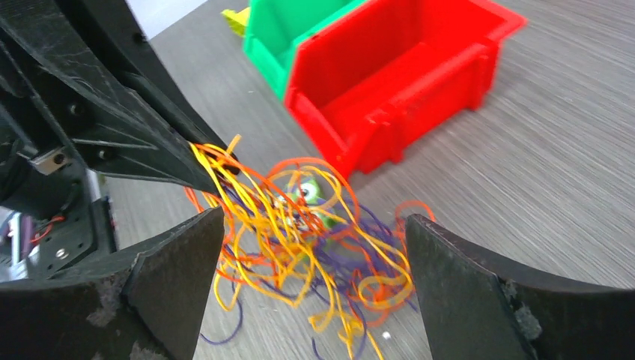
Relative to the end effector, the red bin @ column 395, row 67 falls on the right.
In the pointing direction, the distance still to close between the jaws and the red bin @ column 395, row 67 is 238 millimetres.
